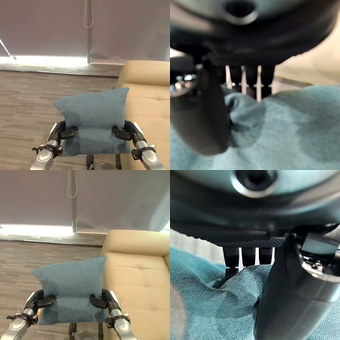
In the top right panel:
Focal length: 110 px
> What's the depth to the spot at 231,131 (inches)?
3.8 in
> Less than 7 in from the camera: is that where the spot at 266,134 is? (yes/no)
yes
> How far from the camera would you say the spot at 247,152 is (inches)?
3.6 in
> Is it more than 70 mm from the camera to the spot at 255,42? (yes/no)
no
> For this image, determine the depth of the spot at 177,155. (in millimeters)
89 mm
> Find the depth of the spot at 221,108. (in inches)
2.9 in
